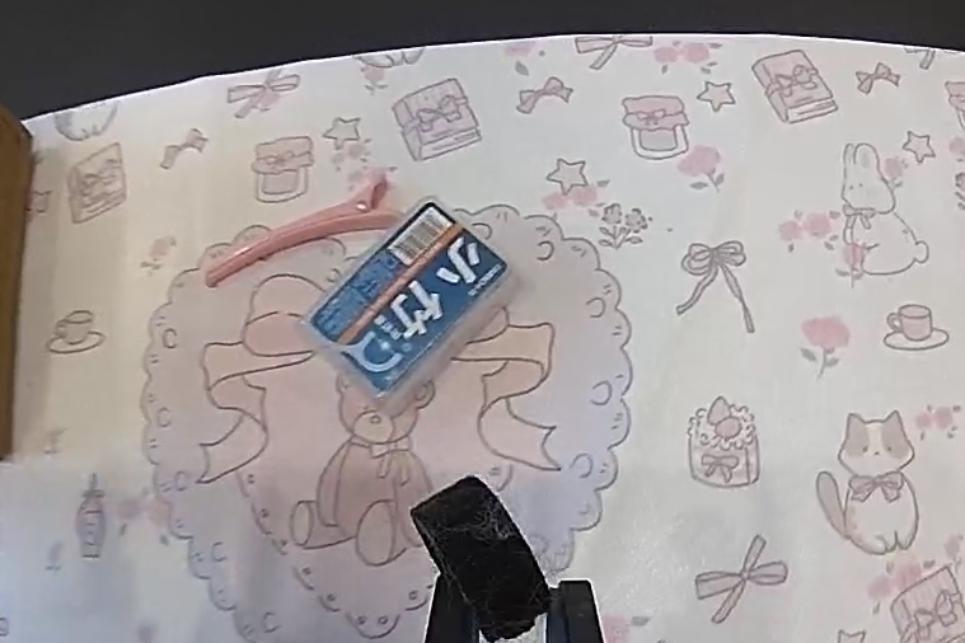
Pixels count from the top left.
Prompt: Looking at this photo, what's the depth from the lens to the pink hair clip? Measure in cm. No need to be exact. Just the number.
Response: 35

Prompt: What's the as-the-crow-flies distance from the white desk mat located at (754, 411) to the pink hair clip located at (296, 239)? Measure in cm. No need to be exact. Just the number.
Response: 22

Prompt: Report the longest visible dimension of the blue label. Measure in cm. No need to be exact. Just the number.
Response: 7

